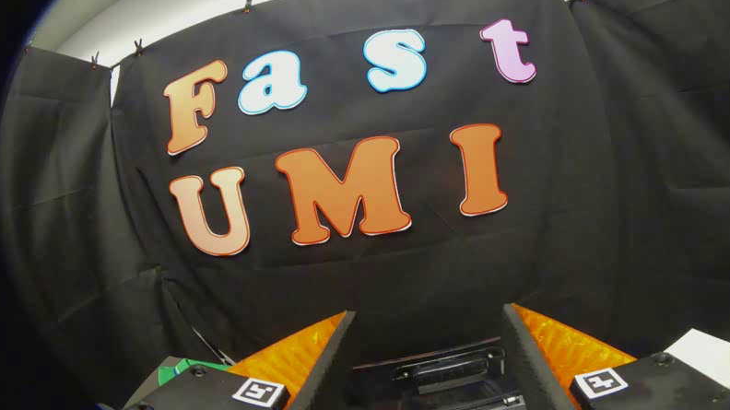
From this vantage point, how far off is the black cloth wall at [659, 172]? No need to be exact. Its depth is about 0.68 m.
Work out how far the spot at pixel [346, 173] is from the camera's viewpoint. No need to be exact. Roughly 0.94 m from the viewpoint.
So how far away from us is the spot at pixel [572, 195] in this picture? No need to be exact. 0.89 m, roughly.
